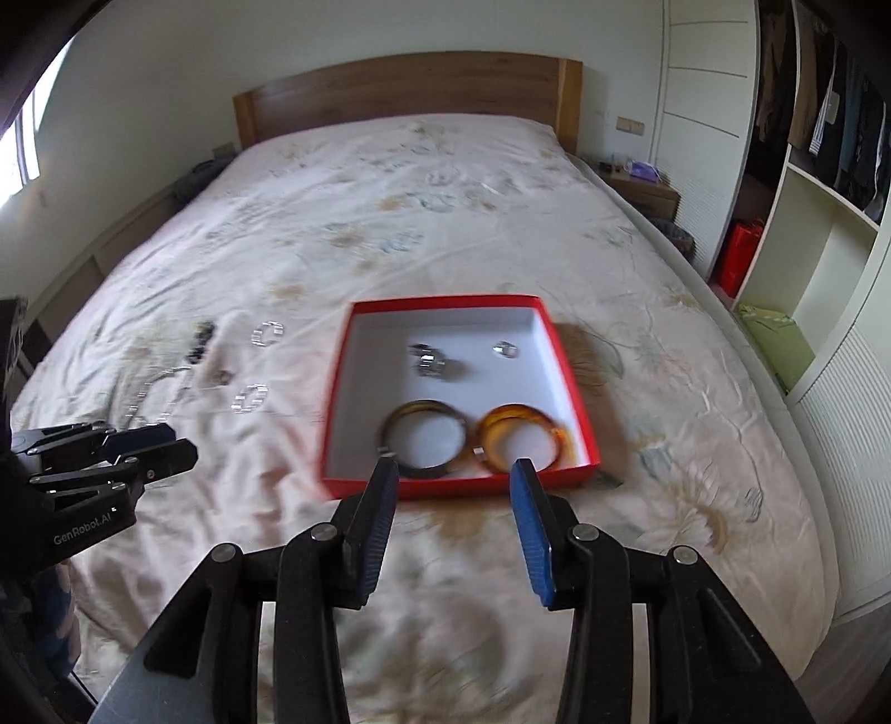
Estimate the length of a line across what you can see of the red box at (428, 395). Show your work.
True span ≈ 21.1 cm
Edges: (328, 400), (577, 388)
Span in pixels = sqrt((577 - 328)^2 + (400 - 388)^2) = 249 px
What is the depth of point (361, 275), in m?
0.448
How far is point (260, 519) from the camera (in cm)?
22.7
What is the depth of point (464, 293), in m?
0.416
